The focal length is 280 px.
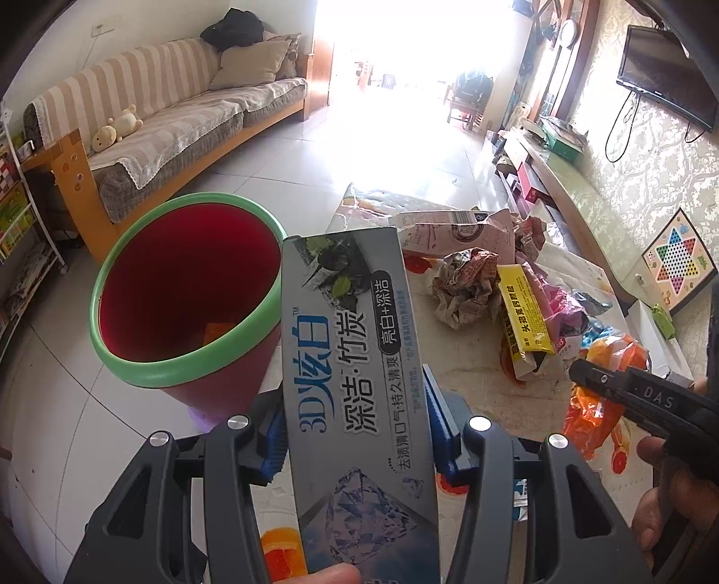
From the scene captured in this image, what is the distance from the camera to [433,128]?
216.2 centimetres

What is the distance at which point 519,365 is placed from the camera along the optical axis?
228 millimetres

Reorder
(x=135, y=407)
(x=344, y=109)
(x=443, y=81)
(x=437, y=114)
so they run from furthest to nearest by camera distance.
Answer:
(x=443, y=81) → (x=437, y=114) → (x=344, y=109) → (x=135, y=407)

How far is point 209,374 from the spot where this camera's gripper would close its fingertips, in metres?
0.124

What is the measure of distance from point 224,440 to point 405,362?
2.46 inches

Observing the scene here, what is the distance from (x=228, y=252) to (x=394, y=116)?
262.3 centimetres

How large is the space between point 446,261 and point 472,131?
10.034 ft

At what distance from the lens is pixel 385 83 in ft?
11.324

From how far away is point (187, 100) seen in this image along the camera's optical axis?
3.501 ft

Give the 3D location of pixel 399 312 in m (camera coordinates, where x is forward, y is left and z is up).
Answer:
(0.096, -0.014, -0.003)

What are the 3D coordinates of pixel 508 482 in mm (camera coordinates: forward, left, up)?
(50, -36, -44)

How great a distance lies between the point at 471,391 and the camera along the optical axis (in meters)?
0.225

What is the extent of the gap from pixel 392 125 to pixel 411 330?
97.06 inches

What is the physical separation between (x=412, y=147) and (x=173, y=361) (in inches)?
78.32

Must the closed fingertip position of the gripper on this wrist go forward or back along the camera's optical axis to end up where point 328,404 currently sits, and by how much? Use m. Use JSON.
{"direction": "back", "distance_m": 0.046}

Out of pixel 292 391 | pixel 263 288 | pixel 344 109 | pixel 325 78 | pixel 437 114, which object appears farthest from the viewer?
pixel 437 114

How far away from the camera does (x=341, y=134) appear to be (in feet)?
5.567

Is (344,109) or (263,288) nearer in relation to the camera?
(263,288)

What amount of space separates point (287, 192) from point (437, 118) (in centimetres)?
236.9

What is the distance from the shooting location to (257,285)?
13.92 inches

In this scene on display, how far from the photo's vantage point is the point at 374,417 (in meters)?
0.083

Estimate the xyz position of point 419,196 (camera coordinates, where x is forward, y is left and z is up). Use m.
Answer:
(1.266, -0.289, 0.518)

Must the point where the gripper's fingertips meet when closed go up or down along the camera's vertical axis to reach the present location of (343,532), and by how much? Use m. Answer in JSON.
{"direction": "down", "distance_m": 0.039}

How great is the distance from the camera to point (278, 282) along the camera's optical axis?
228mm

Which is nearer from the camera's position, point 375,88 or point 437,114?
point 437,114

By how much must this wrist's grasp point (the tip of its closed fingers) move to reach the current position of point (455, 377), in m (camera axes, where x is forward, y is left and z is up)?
(0.103, -0.086, -0.033)

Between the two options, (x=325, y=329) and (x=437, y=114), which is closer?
(x=325, y=329)
